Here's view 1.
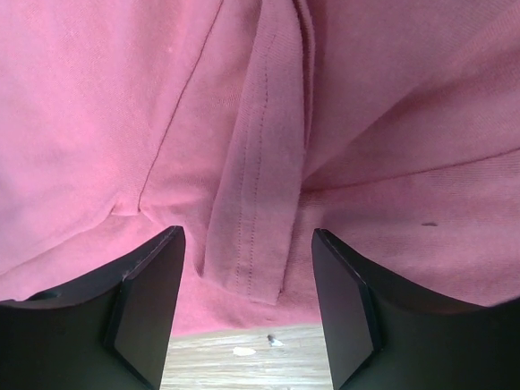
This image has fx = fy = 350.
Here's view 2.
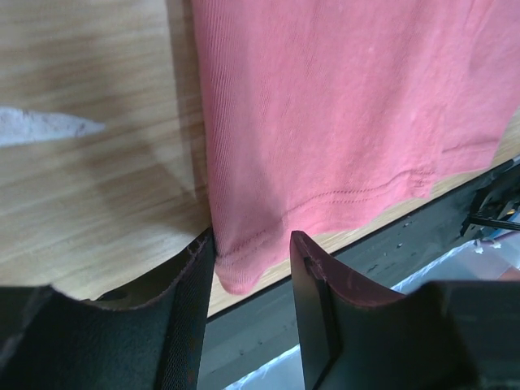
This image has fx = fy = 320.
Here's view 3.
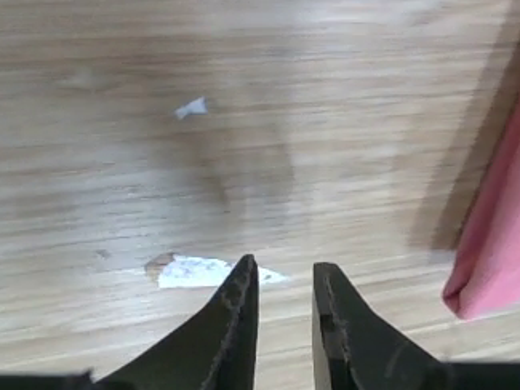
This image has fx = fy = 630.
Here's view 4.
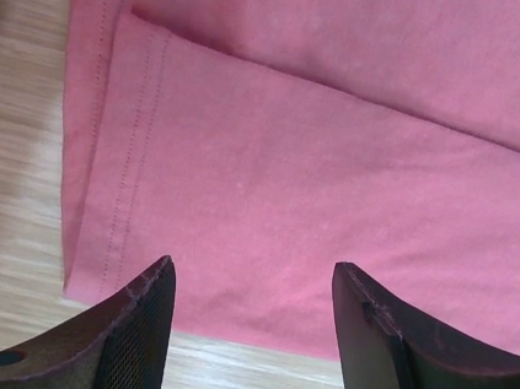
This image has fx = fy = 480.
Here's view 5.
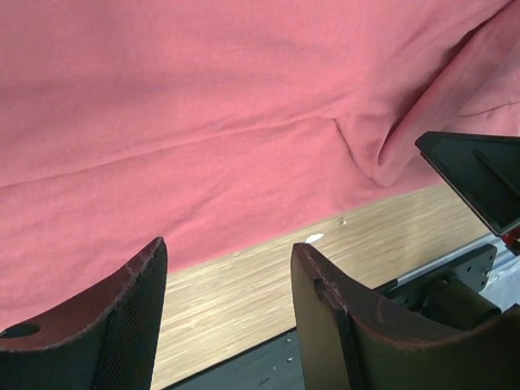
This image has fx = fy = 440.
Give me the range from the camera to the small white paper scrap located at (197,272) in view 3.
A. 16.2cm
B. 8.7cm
A. 16.2cm
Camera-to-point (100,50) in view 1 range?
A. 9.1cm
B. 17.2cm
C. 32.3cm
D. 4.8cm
B. 17.2cm
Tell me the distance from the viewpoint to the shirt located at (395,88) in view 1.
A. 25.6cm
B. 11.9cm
B. 11.9cm
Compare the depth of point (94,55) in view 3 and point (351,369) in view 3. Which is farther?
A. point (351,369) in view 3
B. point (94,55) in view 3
B. point (94,55) in view 3
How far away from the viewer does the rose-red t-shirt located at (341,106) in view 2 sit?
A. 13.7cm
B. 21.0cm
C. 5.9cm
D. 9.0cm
A. 13.7cm
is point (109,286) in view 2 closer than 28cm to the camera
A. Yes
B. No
A. Yes
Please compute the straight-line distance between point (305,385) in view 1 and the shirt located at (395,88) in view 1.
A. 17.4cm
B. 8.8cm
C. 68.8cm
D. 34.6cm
A. 17.4cm
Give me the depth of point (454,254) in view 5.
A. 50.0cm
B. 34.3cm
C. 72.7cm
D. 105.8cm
A. 50.0cm
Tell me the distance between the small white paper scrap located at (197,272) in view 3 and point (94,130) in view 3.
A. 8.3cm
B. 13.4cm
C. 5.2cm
C. 5.2cm
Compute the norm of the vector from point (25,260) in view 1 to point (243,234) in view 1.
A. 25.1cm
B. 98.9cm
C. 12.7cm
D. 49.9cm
A. 25.1cm
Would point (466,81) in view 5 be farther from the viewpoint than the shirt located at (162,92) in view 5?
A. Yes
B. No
A. Yes
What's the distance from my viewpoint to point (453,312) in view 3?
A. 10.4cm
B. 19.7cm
B. 19.7cm
